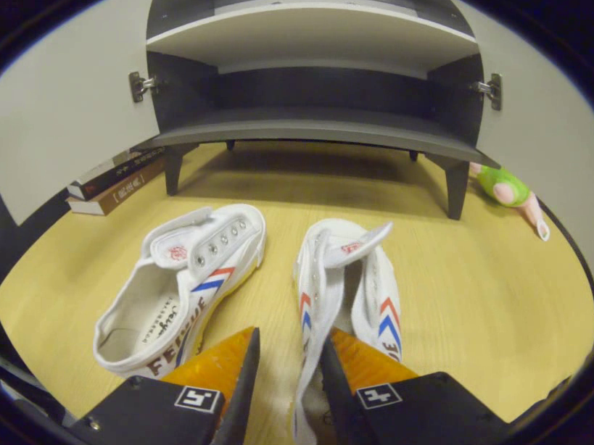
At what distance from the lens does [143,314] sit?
0.492 feet

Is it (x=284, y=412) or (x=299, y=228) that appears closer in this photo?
(x=284, y=412)

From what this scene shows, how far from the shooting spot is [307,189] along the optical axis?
0.359 metres

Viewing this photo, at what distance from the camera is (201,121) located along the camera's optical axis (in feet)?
1.103

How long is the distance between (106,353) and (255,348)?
0.119 metres

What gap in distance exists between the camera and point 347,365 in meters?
0.090

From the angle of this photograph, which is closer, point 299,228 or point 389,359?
point 389,359

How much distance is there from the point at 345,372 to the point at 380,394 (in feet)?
0.094

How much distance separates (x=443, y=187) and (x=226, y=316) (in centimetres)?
43.1

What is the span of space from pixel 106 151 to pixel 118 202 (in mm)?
177

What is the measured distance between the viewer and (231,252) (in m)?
0.180

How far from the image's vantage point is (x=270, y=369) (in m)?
0.146

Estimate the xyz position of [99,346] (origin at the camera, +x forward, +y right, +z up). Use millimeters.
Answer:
(97, -140, -97)

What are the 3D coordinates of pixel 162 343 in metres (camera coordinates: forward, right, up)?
(0.109, -0.083, -0.085)

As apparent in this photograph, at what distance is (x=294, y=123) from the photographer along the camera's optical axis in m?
0.258

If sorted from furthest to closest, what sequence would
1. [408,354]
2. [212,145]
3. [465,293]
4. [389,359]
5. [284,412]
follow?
[212,145], [465,293], [408,354], [284,412], [389,359]

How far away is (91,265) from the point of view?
22.8cm

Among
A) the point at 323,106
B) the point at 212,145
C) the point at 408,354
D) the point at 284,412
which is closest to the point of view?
the point at 284,412

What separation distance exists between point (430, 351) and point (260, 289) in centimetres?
17.3

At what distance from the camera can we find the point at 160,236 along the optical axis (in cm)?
15.8

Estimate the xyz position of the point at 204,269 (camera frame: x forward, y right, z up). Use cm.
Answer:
(15.3, -6.5, -3.7)

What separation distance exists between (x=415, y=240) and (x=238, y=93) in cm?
50.0
